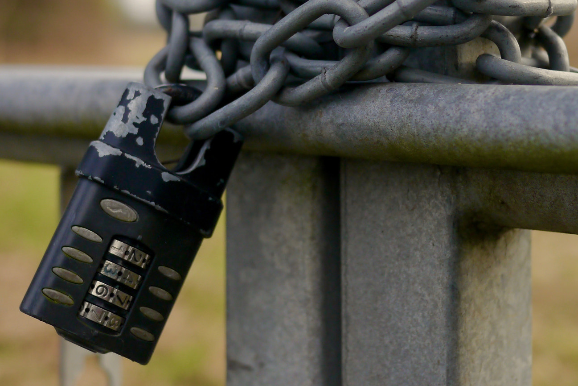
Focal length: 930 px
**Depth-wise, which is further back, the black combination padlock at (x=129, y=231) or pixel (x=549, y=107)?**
black combination padlock at (x=129, y=231)

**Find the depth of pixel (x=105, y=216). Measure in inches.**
14.1

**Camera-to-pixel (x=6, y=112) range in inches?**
18.2

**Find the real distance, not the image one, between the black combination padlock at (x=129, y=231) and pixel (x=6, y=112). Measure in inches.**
5.5

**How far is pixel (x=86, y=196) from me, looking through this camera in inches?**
14.1

